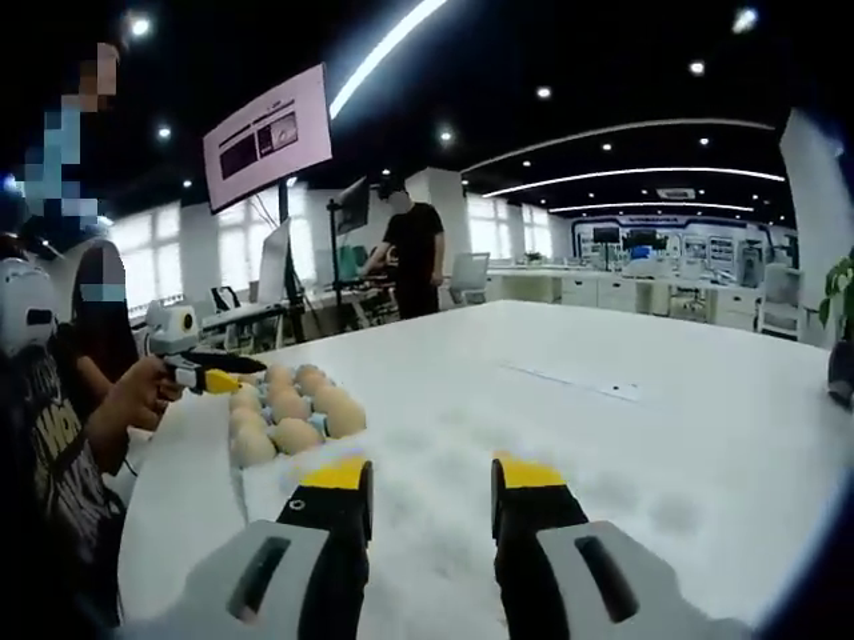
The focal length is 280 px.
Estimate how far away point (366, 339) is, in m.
0.72
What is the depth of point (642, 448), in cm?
20.0
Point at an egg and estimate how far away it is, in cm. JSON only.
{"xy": [295, 436], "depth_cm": 21.9}
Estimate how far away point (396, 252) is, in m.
2.25
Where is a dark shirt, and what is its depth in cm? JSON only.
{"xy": [414, 230], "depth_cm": 213.3}
